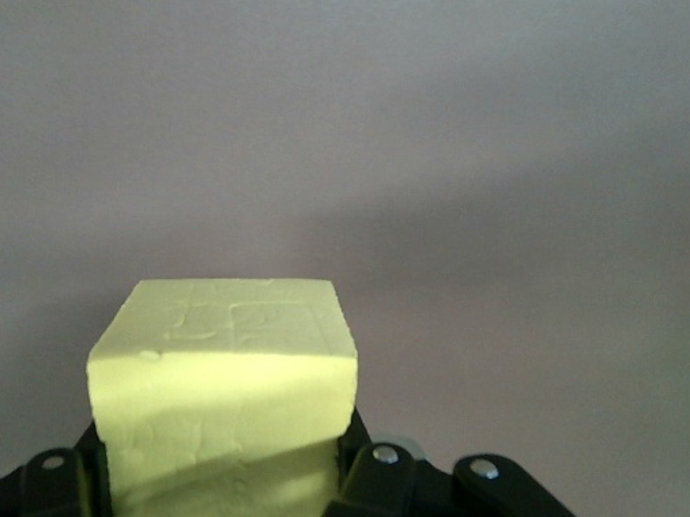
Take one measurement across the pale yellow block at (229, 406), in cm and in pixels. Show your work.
Physical span ≈ 6.0 cm
Opposite edges: (93, 406), (353, 406)
Span in the image = 353 − 93 = 260 px
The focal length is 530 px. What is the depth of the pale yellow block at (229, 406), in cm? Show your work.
Depth = focal length × physical span / span in the image = 530 × 6.0 / 260 = 12.2 cm
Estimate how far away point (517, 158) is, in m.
0.304
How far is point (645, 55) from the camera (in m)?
0.296
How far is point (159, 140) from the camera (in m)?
0.288
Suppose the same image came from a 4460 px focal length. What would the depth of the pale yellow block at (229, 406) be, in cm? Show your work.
Depth = focal length × physical span / span in the image = 4460 × 6.0 / 260 = 102.9 cm
